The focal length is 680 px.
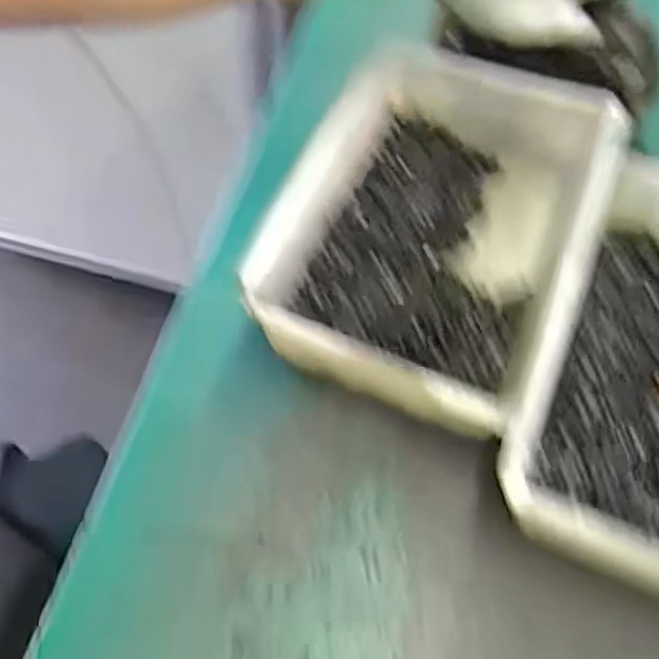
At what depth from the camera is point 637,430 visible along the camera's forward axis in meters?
0.308

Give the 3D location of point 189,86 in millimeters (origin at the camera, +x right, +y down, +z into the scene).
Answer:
(-140, -242, 699)

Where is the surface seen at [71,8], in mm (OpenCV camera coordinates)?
(-131, -162, 358)

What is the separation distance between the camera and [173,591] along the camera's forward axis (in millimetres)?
285

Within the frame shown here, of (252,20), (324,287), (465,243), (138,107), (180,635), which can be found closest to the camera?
(180,635)

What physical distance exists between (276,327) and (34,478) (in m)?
0.228

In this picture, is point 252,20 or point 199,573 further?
point 252,20

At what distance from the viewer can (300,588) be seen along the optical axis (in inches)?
11.36

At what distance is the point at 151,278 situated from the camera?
3.690 ft

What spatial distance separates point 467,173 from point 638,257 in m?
0.106

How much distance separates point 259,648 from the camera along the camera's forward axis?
276mm

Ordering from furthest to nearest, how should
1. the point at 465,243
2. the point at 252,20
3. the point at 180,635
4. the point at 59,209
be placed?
the point at 59,209 → the point at 252,20 → the point at 465,243 → the point at 180,635

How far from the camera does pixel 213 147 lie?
31.26 inches

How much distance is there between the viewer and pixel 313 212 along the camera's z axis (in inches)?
14.03

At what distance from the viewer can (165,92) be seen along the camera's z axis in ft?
2.364

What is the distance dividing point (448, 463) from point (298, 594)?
0.089 metres

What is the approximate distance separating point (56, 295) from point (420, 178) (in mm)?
962

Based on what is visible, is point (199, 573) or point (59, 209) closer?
point (199, 573)

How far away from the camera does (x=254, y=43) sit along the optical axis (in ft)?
1.999

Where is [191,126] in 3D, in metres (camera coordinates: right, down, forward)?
(-0.151, -0.221, 0.764)

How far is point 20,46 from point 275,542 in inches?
26.47

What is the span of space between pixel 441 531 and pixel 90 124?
2.340 feet

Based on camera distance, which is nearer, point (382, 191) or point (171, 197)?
point (382, 191)
